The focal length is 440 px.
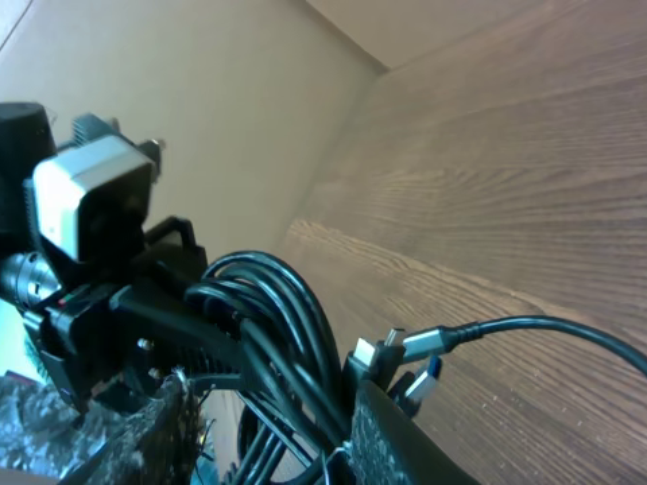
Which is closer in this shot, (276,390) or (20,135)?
(276,390)

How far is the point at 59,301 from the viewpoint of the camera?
7.30 inches

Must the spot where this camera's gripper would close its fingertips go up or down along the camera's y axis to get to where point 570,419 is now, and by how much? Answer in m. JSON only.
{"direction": "down", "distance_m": 0.080}

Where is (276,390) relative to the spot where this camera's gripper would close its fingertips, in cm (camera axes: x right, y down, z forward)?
(-0.7, 1.8, 6.0)

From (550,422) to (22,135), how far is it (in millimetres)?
364

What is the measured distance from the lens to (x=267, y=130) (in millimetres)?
961

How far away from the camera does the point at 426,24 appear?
76.3cm

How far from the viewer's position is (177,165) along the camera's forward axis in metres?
0.90

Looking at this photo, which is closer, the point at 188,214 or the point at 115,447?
the point at 115,447

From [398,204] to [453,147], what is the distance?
0.10 m

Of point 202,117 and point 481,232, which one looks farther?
point 202,117

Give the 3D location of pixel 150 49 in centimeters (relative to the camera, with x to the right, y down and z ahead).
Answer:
(-35.2, -39.3, 85.4)

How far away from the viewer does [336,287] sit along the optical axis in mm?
654

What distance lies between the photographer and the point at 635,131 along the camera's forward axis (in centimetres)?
37.2

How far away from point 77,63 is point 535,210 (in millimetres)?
845

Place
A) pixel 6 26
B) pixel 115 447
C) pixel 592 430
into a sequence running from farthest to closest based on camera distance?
pixel 6 26 → pixel 592 430 → pixel 115 447

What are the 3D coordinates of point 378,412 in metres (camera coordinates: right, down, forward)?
(0.009, 0.030, 0.078)

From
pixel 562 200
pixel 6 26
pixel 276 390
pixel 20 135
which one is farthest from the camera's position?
pixel 6 26

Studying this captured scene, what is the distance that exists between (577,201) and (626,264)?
0.08m

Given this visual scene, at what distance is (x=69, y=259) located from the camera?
0.621 ft

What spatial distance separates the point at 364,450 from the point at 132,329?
0.466 feet

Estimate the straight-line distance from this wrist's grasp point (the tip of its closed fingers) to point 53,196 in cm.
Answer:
12.5

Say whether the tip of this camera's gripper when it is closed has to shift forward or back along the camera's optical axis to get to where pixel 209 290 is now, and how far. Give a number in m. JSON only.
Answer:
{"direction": "forward", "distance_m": 0.088}

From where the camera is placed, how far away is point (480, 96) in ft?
1.95

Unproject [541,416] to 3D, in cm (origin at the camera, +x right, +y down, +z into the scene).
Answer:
(14.7, 11.9, 31.3)

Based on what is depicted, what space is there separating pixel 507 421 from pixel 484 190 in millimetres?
246

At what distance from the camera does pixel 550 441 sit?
11.81 inches
